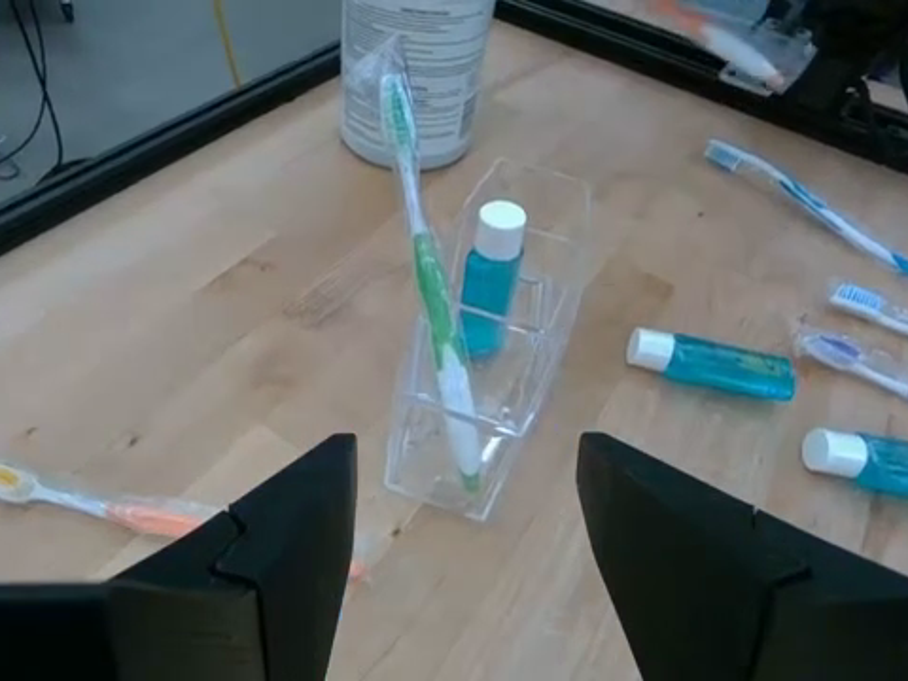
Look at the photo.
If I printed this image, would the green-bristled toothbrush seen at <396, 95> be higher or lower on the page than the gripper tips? In the image, the green-bristled toothbrush seen at <396, 95> appears higher than the gripper tips.
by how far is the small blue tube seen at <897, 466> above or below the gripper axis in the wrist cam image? Moving 10.9 centimeters down aligns it.
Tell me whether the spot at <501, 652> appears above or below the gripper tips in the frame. In the frame, the spot at <501, 652> is below the gripper tips.
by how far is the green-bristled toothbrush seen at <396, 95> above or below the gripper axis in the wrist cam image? Moving 6.6 centimeters up aligns it.
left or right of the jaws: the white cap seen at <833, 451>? For the white cap seen at <833, 451>, it's right.
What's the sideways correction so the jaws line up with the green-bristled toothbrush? From here, 1.5 centimeters left.
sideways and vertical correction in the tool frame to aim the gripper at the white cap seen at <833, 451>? The gripper should go 21.0 centimeters right and 10.3 centimeters down.
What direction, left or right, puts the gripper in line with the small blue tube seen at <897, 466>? Hmm, right.
